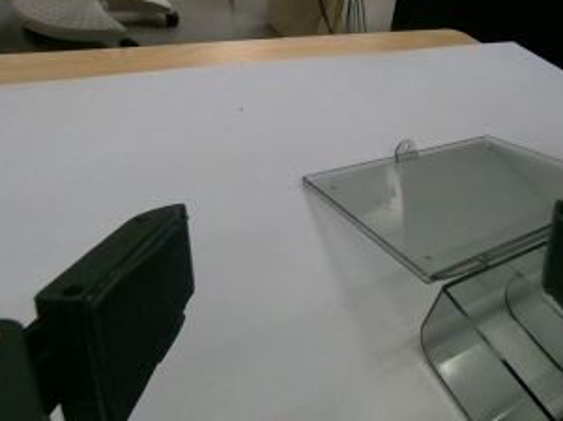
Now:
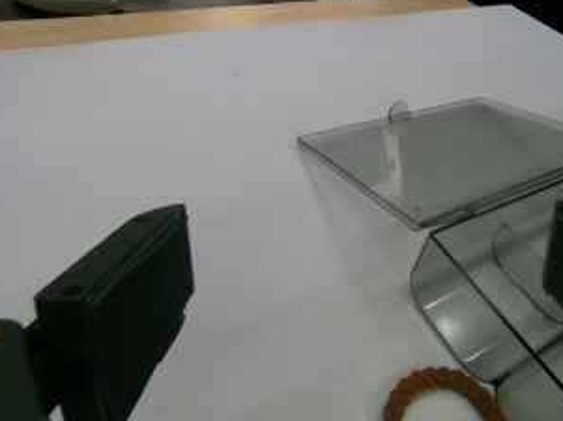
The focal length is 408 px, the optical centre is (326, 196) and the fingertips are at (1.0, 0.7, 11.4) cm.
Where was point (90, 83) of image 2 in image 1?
[94, 118]
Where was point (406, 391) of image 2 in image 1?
out of view
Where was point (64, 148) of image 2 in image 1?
[64, 185]
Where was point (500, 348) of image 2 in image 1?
[516, 413]
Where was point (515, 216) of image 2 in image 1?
[529, 264]
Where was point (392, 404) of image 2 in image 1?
out of view
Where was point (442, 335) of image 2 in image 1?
[455, 396]
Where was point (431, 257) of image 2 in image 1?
[442, 310]
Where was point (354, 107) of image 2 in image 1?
[359, 145]
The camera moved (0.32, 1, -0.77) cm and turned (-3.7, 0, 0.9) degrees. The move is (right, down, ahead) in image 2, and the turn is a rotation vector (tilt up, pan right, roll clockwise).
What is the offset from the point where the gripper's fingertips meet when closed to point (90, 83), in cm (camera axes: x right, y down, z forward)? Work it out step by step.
Match in image 1: (94, 118)
Lens distortion: small, but there's too little parallax to triangulate reliably
Depth ≈ 29.1 cm
Right of the camera ≈ -17.0 cm
Down from the camera ≈ -8.2 cm
From the fingertips = (right, down, depth) − fingertips = (-17.0, -8.2, 29.1) − (1.0, 0.7, 11.4) = (-18.0, -8.9, 17.7) cm
Between the fingers? no
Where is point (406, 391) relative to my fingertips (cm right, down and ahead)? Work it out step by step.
Match in image 1: out of view, so can't triangulate
Depth ≈ 16.8 cm
Right of the camera = (x − centre x) × depth / focal length = (406 − 326) × 16.8 / 408 = 3.3 cm
Down from the camera = (y − centre y) × depth / focal length = (391 − 196) × 16.8 / 408 = 8.0 cm
From the fingertips = (right, down, depth) − fingertips = (3.3, 8.0, 16.8) − (1.0, 0.7, 11.4) = (2.3, 7.3, 5.4) cm
Between the fingers? no
